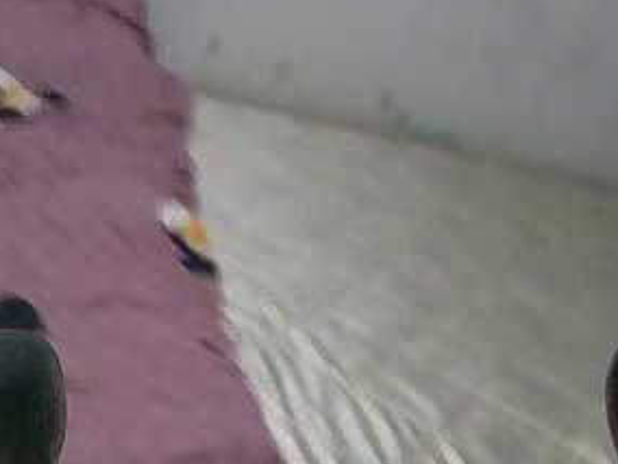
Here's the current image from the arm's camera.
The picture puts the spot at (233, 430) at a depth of 0.645 m.
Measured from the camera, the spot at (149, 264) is 0.836 m away.
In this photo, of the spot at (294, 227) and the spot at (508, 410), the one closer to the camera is the spot at (508, 410).
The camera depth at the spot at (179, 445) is 0.612 m.
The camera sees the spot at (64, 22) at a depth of 1.186 m.
